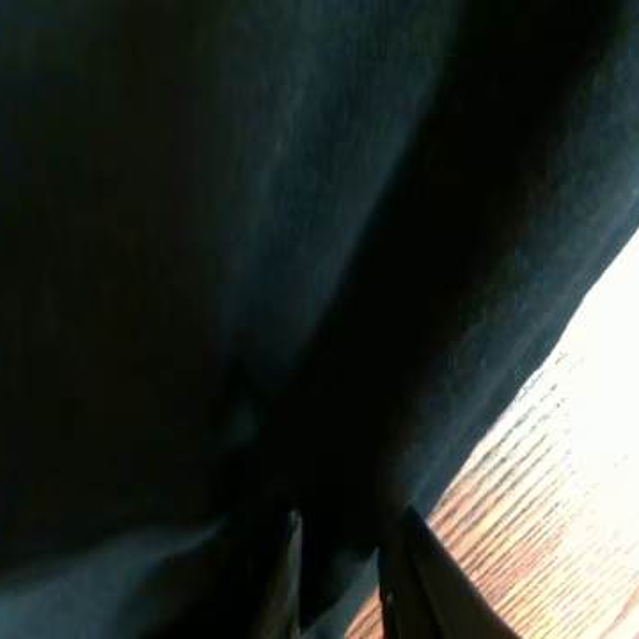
Could you work out how far sideways the hand needs to shift to line up with the dark fabric located at column 199, row 240? Measure in millimeters. A rough figure will do. Count left as positive.
Answer:
22
What's the approach-axis offset to the dark fabric located at column 199, row 240 from the fingertips? Measure in millimeters. A rough figure will do.
Answer:
14
Hand frame: the dark fabric located at column 199, row 240's up/down offset from the tool axis? Measure in millimeters. A rough figure will do. Positive means down.
Answer:
-44
